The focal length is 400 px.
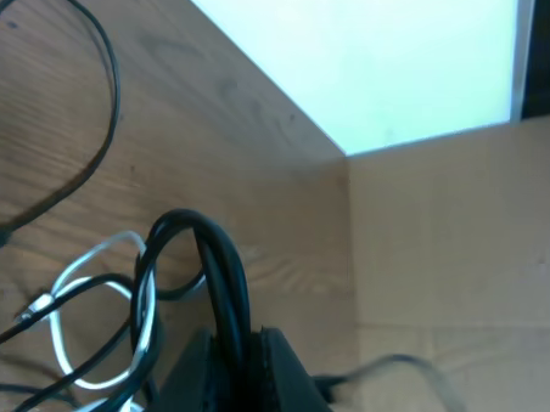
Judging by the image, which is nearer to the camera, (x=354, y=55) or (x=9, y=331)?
(x=9, y=331)

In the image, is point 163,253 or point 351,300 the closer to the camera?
point 163,253

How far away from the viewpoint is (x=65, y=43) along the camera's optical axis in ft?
1.042

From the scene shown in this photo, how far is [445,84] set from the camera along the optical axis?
72.9cm

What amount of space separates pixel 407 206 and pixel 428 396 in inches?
15.98

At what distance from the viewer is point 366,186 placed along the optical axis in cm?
98.9

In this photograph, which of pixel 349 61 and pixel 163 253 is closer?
pixel 163 253

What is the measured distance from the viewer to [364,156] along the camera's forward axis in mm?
1009

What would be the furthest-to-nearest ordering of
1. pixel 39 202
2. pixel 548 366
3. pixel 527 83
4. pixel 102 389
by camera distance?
pixel 527 83
pixel 548 366
pixel 102 389
pixel 39 202

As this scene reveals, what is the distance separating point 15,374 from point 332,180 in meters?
0.747

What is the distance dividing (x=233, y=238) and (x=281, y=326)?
17.6 cm

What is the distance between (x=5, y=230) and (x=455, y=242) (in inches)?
33.14

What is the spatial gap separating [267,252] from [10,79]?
1.292ft

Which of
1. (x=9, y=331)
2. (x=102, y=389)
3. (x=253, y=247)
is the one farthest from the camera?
(x=253, y=247)

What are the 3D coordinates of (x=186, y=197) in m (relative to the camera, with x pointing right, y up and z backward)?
(-0.099, 0.009, -0.433)

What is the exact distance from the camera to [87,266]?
12.06 inches

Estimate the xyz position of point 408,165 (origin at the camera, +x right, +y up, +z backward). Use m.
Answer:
(0.309, 0.093, -0.954)

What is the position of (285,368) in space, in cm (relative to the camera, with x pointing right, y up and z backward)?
(0.2, -3.0, -7.1)

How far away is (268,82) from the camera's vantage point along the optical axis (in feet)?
2.204

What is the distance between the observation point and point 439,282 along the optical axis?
2.853ft

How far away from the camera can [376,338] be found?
901mm

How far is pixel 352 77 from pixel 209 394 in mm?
685

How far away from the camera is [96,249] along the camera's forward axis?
317 mm
